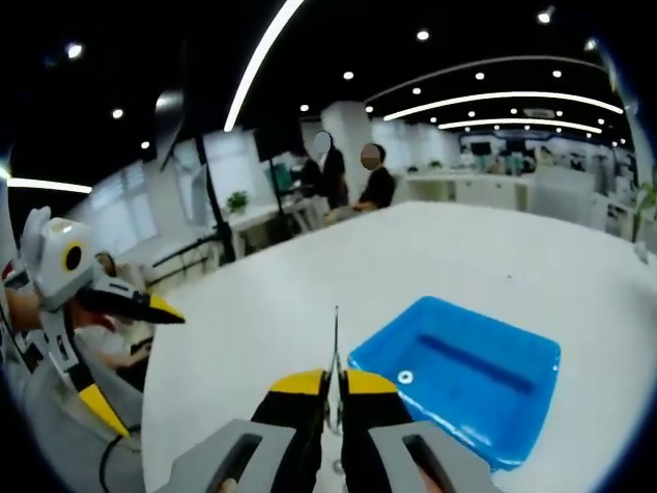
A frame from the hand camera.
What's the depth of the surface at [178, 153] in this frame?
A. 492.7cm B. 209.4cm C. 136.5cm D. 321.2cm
D
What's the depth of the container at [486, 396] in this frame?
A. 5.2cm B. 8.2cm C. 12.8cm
C
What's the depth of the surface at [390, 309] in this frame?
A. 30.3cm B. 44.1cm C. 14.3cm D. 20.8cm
A
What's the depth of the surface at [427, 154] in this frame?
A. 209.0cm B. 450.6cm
B
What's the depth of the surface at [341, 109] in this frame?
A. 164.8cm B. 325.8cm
B
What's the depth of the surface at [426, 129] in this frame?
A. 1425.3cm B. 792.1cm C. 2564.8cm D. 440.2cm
D
